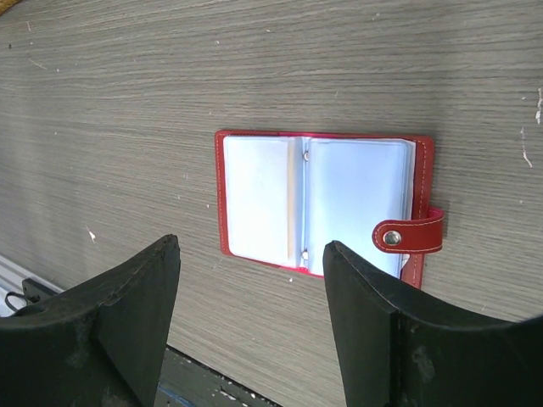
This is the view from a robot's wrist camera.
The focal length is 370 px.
The Euclidean distance from the gripper fingertips to the card holder at <407, 237> is ninety-nine millimetres.
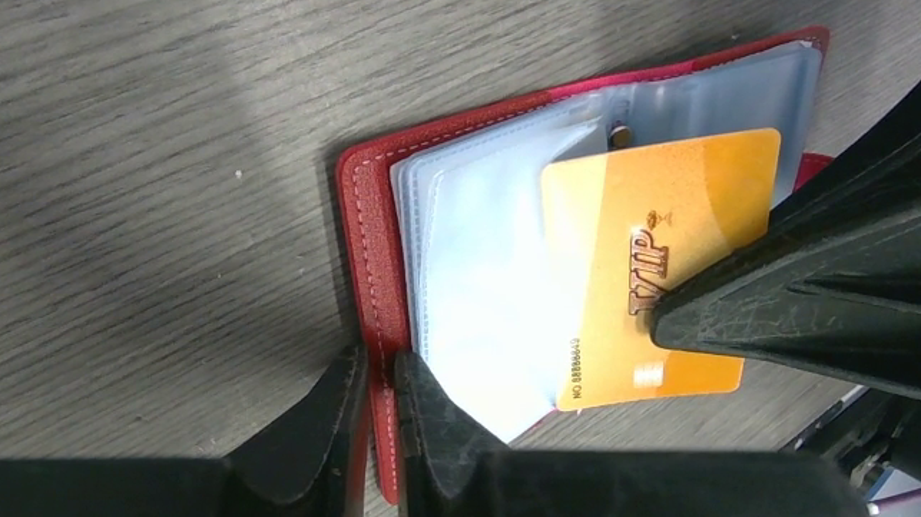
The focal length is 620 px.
The Euclidean distance from the gripper fingertips to the card holder at <368, 159> is forty-nine millimetres.
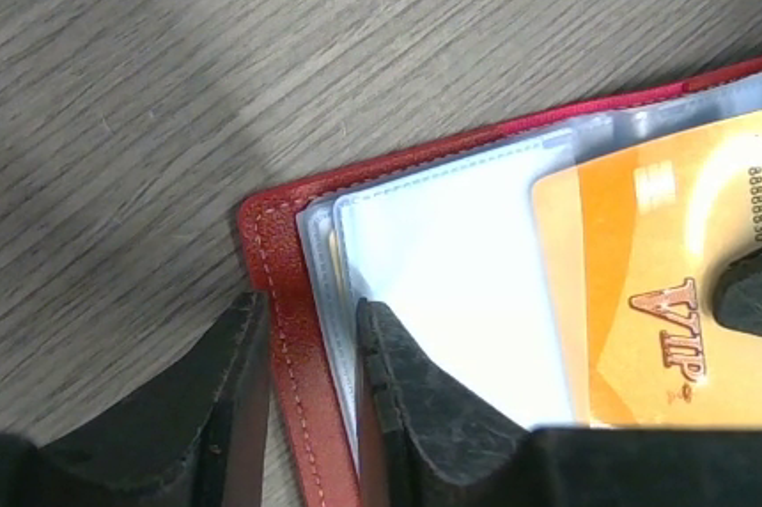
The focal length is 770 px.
The Euclidean distance from the gripper fingertips to the orange-yellow credit card at <667, 208> is eighty-two millimetres.
